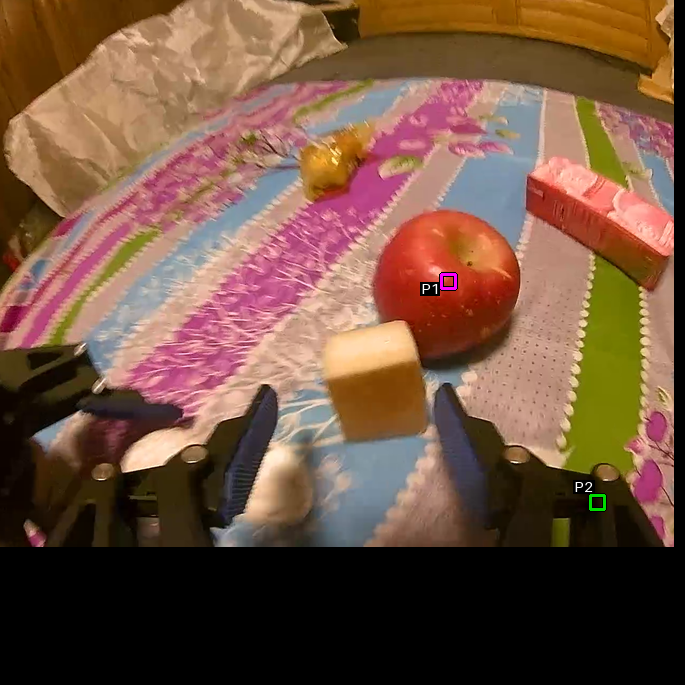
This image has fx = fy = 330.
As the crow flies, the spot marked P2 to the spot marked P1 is 9.6 cm.
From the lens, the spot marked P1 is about 12.4 cm away.
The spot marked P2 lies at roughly 4.3 cm from the camera.
